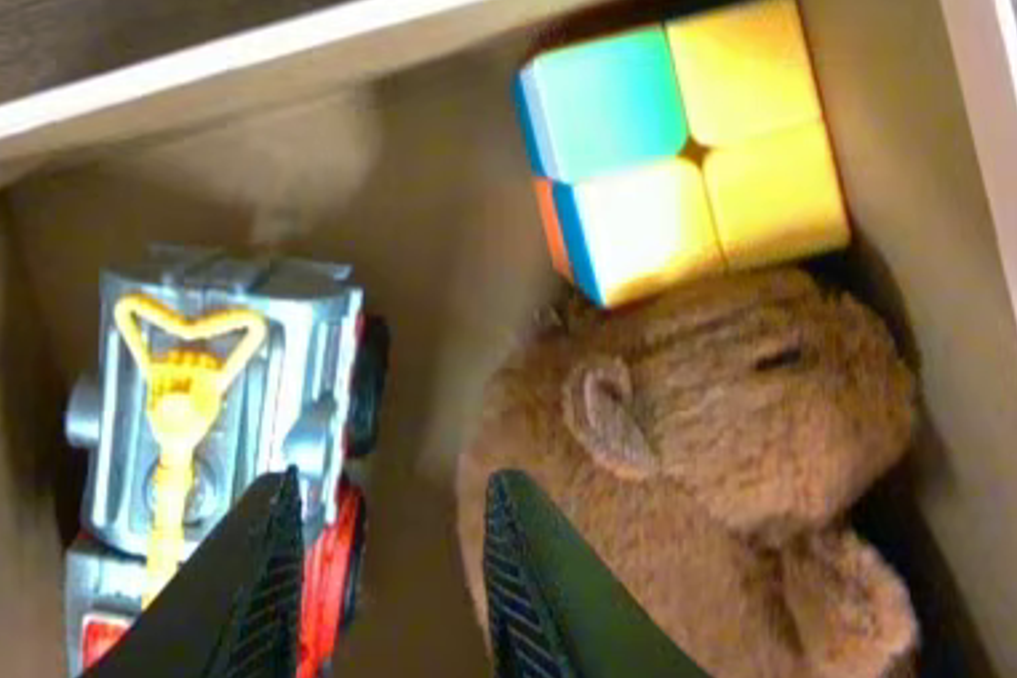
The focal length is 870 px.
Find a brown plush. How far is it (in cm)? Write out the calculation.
Position in the image: (703, 412)
Opposite edges: (457, 486), (876, 477)
Apparent size = sqrt((876 - 457)^2 + (486 - 477)^2) = 419 px
Actual size: about 7.3 cm
Depth = focal length * actual size / apparent size = 870 * 7.3 / 419 = 15.2 cm
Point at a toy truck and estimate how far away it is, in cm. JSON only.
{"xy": [228, 396], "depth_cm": 14.4}
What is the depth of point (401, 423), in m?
0.220
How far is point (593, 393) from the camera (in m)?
0.152
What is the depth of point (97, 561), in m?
0.152
